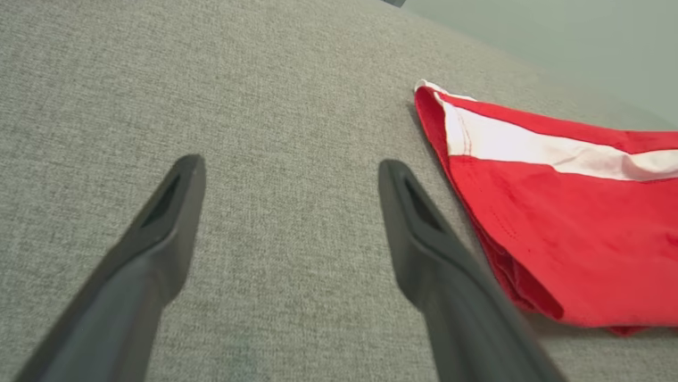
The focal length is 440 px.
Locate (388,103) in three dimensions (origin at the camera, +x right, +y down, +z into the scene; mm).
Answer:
(30, -54, 269)

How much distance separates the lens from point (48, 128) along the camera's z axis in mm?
150

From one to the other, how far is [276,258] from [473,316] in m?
0.10

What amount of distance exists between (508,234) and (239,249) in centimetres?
14.9

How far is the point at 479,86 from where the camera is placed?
1.139ft

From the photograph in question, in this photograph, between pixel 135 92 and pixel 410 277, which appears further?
pixel 135 92

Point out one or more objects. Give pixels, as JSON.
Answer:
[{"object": "shorts", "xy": [626, 218]}]

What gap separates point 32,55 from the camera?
16.3 cm

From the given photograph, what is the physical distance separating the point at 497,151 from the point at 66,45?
24.6 cm

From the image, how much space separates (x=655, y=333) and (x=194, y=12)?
0.31 metres

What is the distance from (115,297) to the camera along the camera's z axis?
6.9 centimetres

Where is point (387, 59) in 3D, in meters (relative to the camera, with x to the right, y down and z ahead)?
(0.034, -0.093, 0.305)

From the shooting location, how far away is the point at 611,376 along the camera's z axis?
0.22 metres

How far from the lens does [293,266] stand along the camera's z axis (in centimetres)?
17.1

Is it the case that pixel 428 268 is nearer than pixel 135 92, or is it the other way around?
pixel 428 268

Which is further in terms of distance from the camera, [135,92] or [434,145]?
[434,145]

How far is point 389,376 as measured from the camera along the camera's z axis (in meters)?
0.17

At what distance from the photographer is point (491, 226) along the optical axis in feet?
0.79
